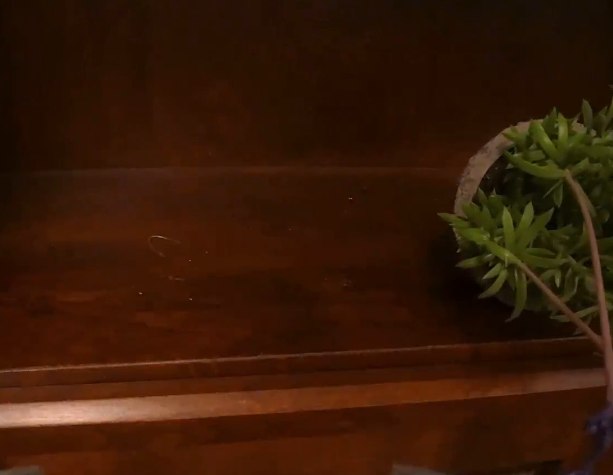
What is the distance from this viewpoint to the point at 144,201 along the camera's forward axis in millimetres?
392

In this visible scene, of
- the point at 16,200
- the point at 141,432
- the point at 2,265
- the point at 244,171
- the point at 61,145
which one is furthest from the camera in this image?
the point at 244,171

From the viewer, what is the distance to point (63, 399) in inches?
7.98

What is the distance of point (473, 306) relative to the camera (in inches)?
11.90

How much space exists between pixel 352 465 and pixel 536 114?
0.431 meters

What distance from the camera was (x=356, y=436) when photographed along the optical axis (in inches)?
9.50

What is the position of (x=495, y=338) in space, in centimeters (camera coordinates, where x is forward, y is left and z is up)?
(27.5, -9.6, -4.9)

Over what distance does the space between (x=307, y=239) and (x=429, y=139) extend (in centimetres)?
22.8

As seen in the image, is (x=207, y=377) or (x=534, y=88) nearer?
(x=207, y=377)

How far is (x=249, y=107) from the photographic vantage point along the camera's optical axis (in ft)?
1.549

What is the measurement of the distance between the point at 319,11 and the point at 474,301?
278mm

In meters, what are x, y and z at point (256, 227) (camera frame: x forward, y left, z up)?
(0.370, 0.031, 0.009)

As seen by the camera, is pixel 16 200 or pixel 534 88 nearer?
pixel 16 200

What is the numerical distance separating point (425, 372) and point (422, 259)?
4.34 inches

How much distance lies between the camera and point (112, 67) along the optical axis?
1.397 ft

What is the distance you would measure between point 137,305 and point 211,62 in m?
0.258

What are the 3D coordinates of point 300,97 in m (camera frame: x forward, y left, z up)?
(0.482, 0.003, 0.121)

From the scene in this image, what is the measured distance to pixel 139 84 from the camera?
0.437m

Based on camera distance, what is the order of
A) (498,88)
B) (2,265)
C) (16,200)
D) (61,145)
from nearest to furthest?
(2,265)
(16,200)
(61,145)
(498,88)

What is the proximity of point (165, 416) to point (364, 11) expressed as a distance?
0.383m

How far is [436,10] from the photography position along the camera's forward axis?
486 mm

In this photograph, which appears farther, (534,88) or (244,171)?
(534,88)

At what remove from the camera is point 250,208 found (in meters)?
0.400
